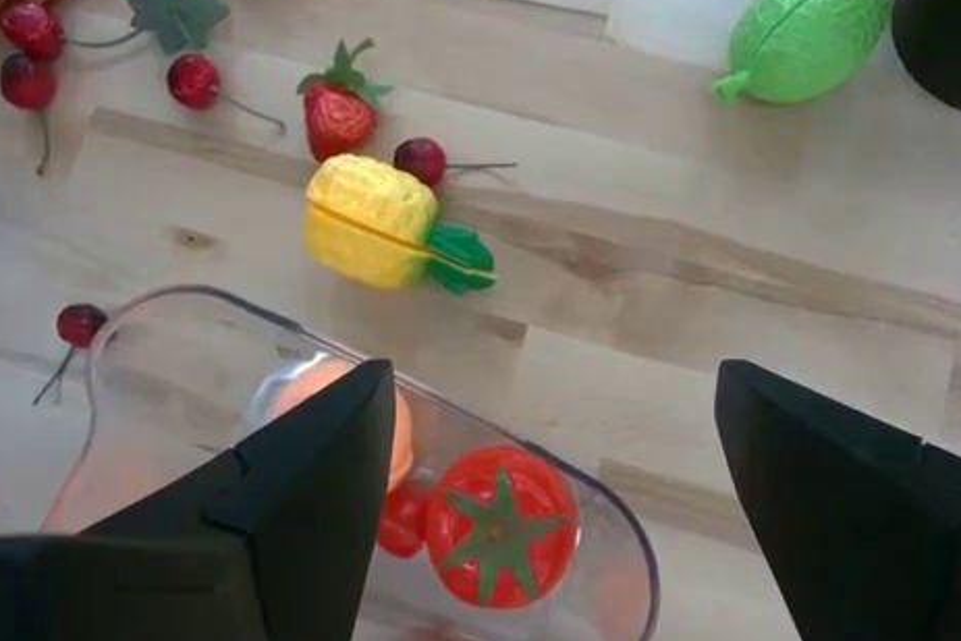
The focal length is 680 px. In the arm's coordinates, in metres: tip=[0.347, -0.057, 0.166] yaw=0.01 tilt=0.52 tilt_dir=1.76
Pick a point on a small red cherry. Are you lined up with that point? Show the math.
Small red cherry: at (418, 158)
Spot straight below the gripper: (575, 383)
Error right in the image ≈ -0.064 m
Error up in the image ≈ 0.092 m
Image right, in the arm's axes = (cos(yaw), sin(yaw)) = (cos(0.01), sin(0.01)) = (1.000, 0.010)
Image up, in the arm's axes = (-sin(yaw), cos(yaw)) = (-0.010, 1.000)
Move = error right × image right + error up × image up = -0.064 × (1.000, 0.010) + 0.092 × (-0.010, 1.000) = (-0.065, 0.091) m
New position = tip + move = (0.347, -0.057) + (-0.065, 0.091) = (0.282, 0.034) m
Distance to move = √((-0.065)² + 0.091²) = 0.112 m
Lined up (within 0.02 m)? 0.112 ≥ 0.02, so no
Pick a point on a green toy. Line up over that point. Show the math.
Green toy: at (810, 28)
Spot straight below the gripper: (575, 383)
Error right in the image ≈ 0.090 m
Error up in the image ≈ 0.133 m
Image right, in the arm's axes = (cos(yaw), sin(yaw)) = (cos(0.01), sin(0.01)) = (1.000, 0.010)
Image up, in the arm's axes = (-sin(yaw), cos(yaw)) = (-0.010, 1.000)
Move = error right × image right + error up × image up = 0.090 × (1.000, 0.010) + 0.133 × (-0.010, 1.000) = (0.089, 0.134) m
New position = tip + move = (0.347, -0.057) + (0.089, 0.134) = (0.436, 0.077) m
Distance to move = √(0.089² + 0.134²) = 0.161 m
Already lined up (within 0.02 m)? 0.161 ≥ 0.02, so no
